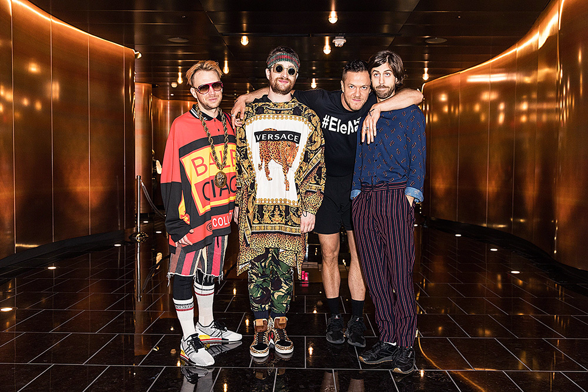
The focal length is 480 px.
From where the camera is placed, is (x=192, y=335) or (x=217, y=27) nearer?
(x=192, y=335)

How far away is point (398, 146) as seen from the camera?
278cm

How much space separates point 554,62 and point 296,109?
190 inches

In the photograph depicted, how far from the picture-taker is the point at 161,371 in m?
2.77

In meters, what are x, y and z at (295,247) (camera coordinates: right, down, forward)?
(0.01, 0.31, 2.93)

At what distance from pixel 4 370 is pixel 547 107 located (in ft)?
21.8

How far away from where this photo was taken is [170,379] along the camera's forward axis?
265cm

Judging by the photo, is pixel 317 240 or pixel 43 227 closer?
pixel 43 227

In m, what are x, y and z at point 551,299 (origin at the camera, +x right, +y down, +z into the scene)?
(2.41, 0.97, 4.46)

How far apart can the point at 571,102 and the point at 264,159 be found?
434cm

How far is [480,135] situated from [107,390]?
8.71 meters

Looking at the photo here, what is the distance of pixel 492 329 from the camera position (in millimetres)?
3561

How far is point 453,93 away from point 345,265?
6405 mm

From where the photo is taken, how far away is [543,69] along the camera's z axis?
21.7ft

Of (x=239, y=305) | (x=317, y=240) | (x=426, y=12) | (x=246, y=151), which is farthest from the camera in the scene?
(x=317, y=240)

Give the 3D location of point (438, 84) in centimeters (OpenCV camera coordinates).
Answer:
(343, -265, 1133)

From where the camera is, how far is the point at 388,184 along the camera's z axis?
2.80m

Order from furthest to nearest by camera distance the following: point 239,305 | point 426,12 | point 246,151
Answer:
1. point 426,12
2. point 239,305
3. point 246,151

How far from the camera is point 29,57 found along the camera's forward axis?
625 centimetres

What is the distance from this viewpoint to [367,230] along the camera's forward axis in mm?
2883

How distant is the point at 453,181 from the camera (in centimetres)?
1067

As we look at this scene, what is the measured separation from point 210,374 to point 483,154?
811cm

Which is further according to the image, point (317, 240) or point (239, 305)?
point (317, 240)
